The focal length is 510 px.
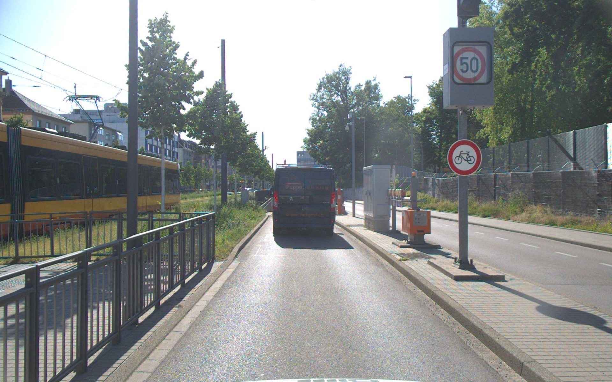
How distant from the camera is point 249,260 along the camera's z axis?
10477 mm

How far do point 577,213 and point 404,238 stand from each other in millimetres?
11613

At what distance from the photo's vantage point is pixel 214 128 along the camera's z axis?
75.9ft

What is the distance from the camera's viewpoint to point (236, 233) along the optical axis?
48.8ft

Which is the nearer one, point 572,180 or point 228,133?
point 572,180

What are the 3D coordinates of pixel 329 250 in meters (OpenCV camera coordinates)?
(0.44, 1.43, 12.34)

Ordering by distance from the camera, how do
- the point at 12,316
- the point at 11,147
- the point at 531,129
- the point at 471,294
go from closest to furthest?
1. the point at 12,316
2. the point at 471,294
3. the point at 11,147
4. the point at 531,129

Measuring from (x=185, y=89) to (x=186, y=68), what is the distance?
1.72 ft

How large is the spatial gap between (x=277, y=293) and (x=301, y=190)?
8661 millimetres

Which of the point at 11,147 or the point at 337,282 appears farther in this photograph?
the point at 11,147

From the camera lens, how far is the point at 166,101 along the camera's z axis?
1317 cm

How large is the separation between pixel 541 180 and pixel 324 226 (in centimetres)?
1333

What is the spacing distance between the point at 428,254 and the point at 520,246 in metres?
4.10

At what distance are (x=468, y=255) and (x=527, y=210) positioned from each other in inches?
564

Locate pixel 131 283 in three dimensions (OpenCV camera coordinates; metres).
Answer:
(-1.87, 0.95, 5.38)

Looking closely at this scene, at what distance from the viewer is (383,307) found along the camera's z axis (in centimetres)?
656

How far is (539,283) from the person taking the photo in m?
7.60

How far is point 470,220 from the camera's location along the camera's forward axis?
24.4m

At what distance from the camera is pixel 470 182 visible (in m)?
33.3

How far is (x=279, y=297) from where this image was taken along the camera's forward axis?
7.05 metres

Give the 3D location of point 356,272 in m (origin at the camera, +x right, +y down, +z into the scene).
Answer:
(0.81, 1.45, 9.22)

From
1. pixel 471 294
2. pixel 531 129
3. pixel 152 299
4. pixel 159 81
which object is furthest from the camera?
pixel 531 129

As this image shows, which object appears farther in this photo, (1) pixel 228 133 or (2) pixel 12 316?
(1) pixel 228 133
